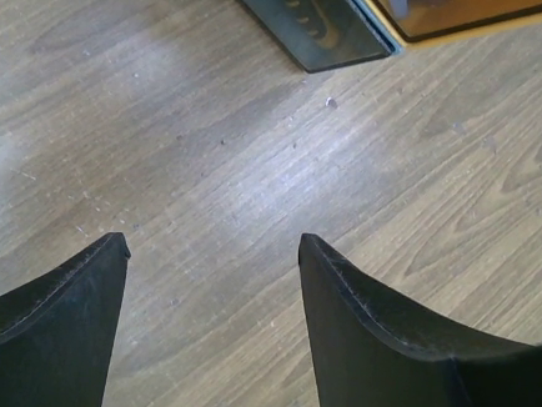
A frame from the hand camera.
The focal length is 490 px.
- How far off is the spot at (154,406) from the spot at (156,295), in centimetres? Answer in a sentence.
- Going straight from the spot at (156,295) to the spot at (154,406) covers 5.8 centimetres.
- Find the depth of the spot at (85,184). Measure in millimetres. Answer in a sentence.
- Relative to the camera, the spot at (85,184) sits at a depth of 219 millimetres.
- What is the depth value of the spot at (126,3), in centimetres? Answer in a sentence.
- The camera is separated from the spot at (126,3) by 21.7 centimetres.
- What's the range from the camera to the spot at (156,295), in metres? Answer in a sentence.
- The distance between the lens and the spot at (156,295) is 0.240 metres.
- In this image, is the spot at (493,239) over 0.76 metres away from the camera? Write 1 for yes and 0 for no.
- 0
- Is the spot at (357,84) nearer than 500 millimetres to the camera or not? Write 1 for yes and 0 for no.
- 1
